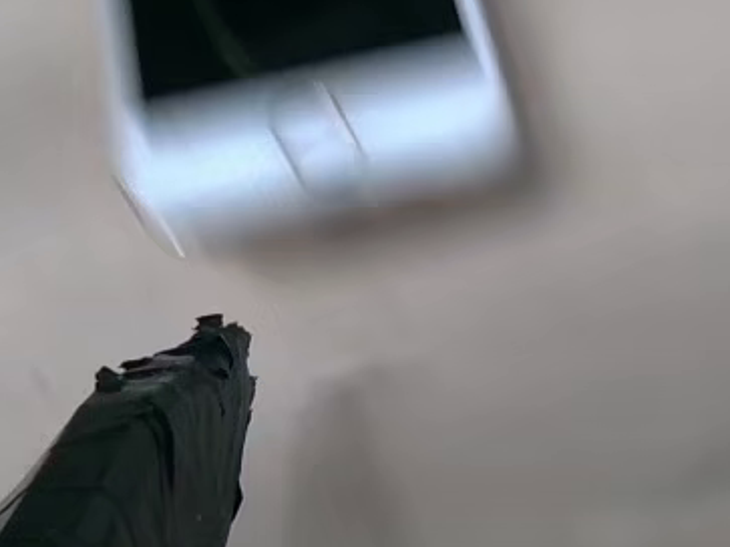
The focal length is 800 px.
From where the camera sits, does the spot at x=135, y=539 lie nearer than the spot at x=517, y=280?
Yes.
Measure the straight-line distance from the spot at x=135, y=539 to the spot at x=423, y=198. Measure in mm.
approx 73 mm
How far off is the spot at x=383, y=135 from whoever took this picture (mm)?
Depth: 119 mm.
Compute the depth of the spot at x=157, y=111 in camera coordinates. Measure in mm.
Depth: 123 mm.
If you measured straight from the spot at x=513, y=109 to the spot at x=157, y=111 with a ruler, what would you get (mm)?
My estimate is 55 mm.
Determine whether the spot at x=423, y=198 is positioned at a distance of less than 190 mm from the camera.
Yes.
